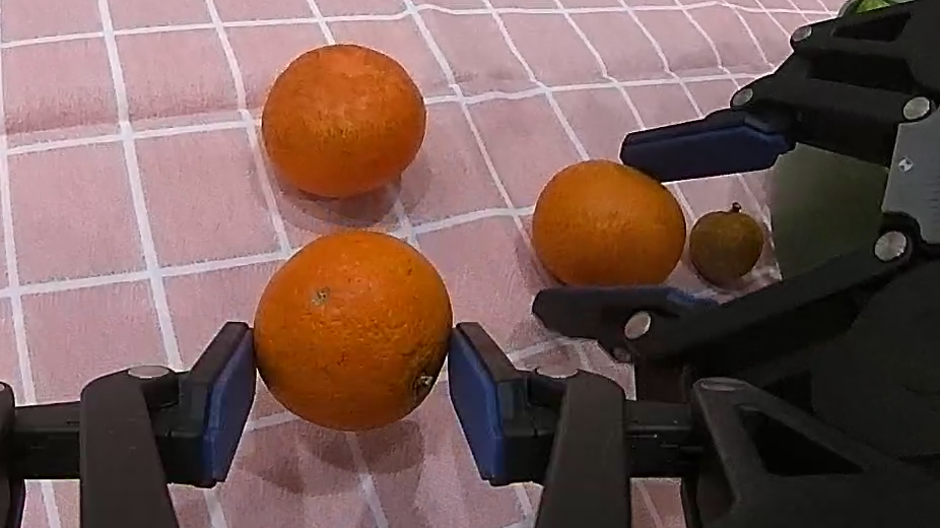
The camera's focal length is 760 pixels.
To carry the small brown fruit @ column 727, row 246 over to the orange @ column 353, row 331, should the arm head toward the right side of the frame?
No.
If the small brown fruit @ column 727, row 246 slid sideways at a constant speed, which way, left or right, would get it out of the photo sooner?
Right.
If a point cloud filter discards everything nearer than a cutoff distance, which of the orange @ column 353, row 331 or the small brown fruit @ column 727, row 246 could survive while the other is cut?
The small brown fruit.
